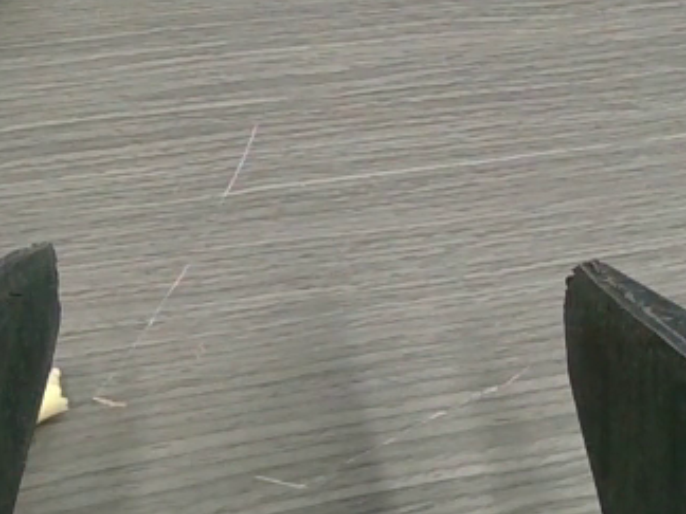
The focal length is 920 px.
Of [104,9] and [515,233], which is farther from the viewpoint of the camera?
[104,9]

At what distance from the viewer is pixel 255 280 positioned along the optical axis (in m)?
0.252

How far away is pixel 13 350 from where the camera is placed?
0.133 m

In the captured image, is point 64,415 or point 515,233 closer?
point 64,415

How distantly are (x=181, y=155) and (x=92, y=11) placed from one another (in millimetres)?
65

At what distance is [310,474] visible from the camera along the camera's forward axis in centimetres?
22.8

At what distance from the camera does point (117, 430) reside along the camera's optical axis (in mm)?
227

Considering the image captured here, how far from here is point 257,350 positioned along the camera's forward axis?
0.794ft

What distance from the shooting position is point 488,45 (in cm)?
30.7

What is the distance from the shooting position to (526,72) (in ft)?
0.996

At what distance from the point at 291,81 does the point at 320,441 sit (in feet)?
0.382

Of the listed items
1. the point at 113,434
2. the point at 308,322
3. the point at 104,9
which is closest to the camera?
the point at 113,434

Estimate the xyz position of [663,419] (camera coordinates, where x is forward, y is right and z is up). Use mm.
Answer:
(110, 38, -19)

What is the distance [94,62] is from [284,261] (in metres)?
0.092

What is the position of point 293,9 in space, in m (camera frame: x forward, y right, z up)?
(0.304, -0.017, 0.084)

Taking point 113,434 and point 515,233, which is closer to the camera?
point 113,434

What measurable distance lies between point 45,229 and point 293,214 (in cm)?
6.9

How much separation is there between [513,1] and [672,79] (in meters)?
0.061

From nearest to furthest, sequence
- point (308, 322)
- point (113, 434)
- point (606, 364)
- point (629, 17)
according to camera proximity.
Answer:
point (606, 364), point (113, 434), point (308, 322), point (629, 17)

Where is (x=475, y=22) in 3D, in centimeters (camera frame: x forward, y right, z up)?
(31.2, 4.6, 8.1)

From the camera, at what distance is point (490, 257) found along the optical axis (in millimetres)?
266

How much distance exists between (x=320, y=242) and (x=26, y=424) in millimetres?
131

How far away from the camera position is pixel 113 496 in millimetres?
219
